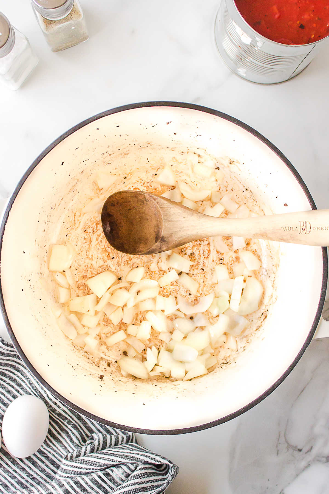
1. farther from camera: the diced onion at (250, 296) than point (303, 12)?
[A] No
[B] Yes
[B] Yes
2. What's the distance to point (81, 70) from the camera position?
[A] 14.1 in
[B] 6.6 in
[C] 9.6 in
[A] 14.1 in
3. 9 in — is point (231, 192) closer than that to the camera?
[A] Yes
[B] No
[B] No
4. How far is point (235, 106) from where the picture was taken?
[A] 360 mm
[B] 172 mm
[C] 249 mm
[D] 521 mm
[A] 360 mm
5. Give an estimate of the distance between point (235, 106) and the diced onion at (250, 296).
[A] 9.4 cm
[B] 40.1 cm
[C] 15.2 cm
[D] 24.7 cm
[C] 15.2 cm
